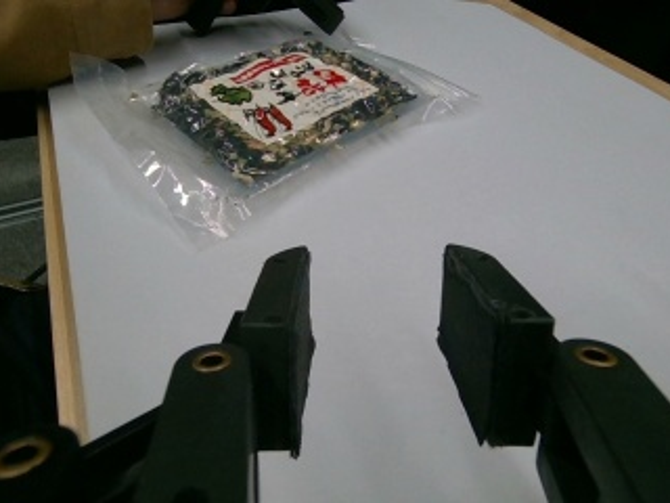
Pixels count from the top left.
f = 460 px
Is point [285, 45] in excess of 100 cm from the lens? No.
Does the camera see point [373, 468] at a greater distance than point [271, 101]? No.
For this image, is point [413, 399] less than 30 cm away from the camera? Yes.
What is the distance between the camera and point [160, 116] (cm)? Approximately 35.0 cm.
What's the depth of point [109, 273] in this frame (cm)? Approximately 25.5 cm.
Measure the straight-line distance from point [109, 273] to point [101, 30]. Use cm. Approximately 24.6 cm.
